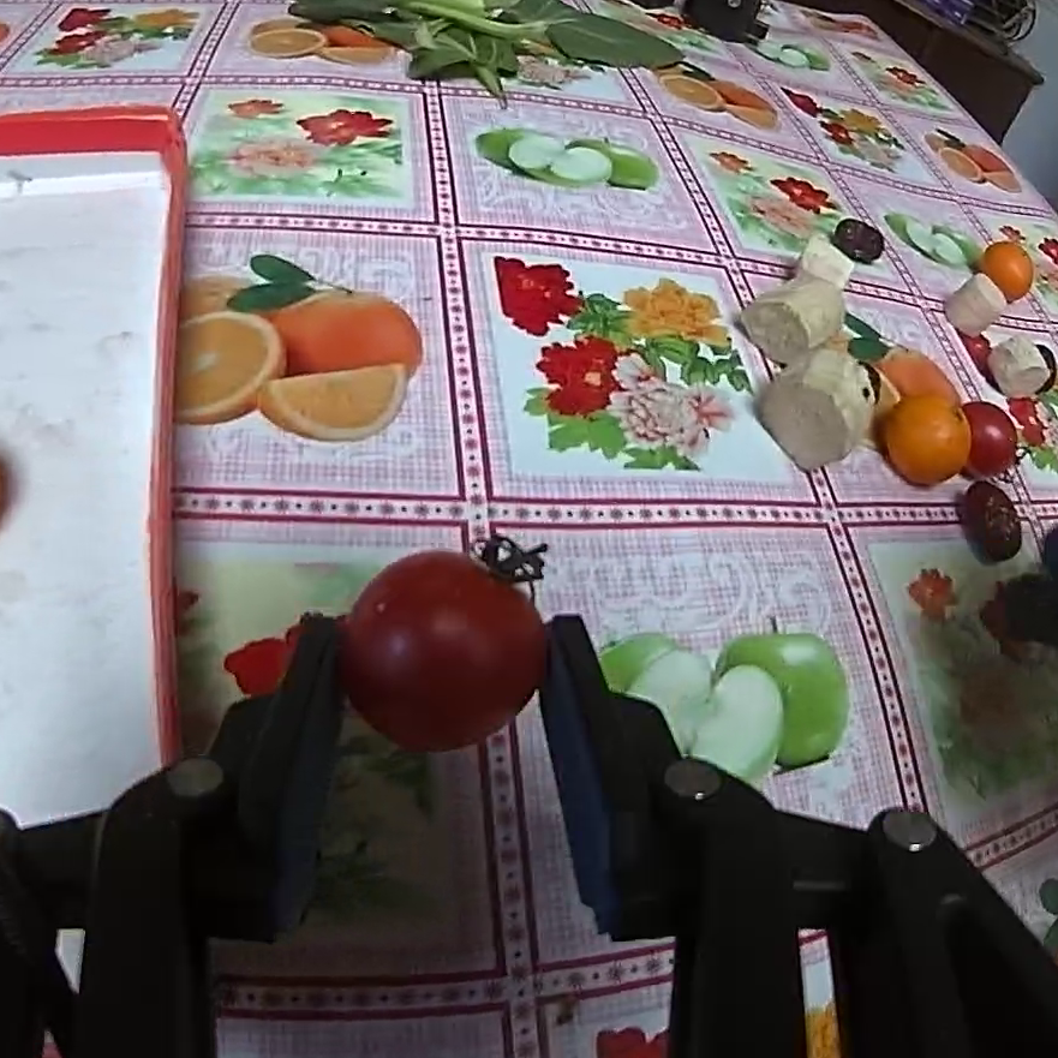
**What horizontal direction, left or right, takes the red-rimmed white tray at (11,674) to the red tomato at (444,647) in this picture?**
right

**Does the red tomato at (444,647) stay within the width that fits between gripper fingers opened to 0.01 metres? Answer yes or no.**
No.

